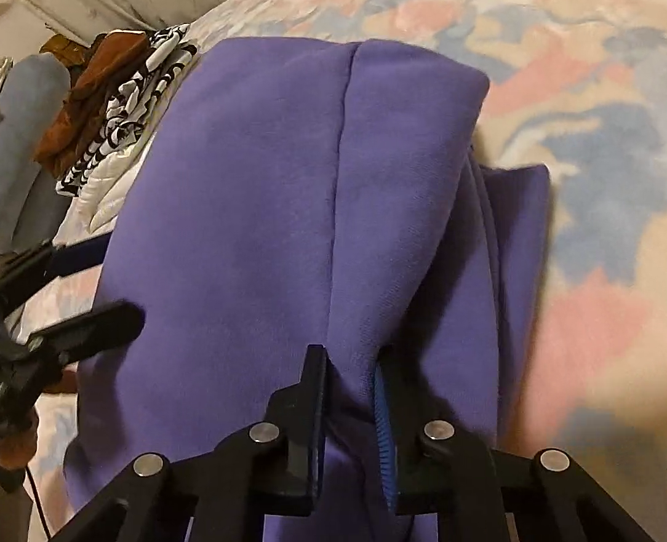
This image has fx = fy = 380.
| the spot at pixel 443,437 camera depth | 7.9 centimetres |
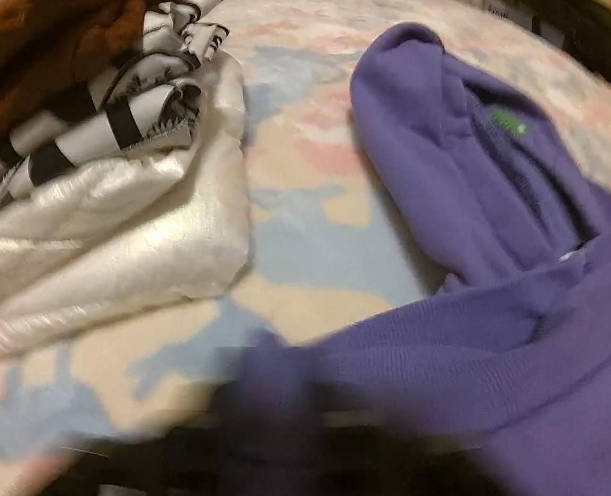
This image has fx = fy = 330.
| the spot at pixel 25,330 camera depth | 13.7 centimetres |
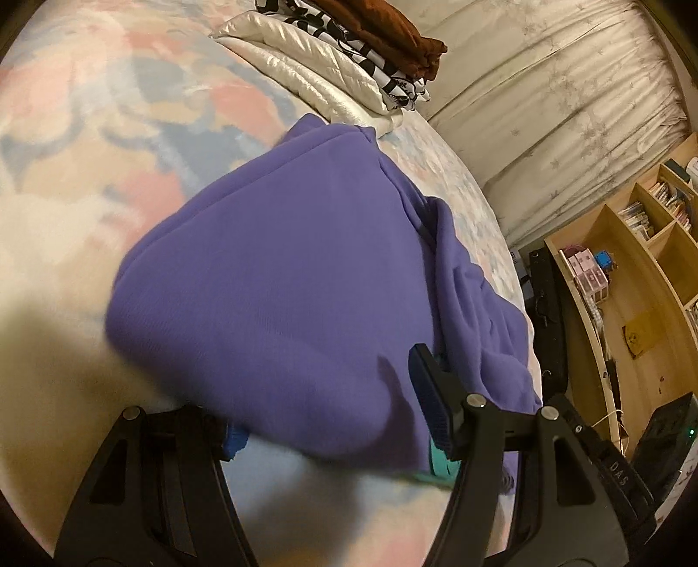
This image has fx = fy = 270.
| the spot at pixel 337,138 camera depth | 18.1 centimetres |
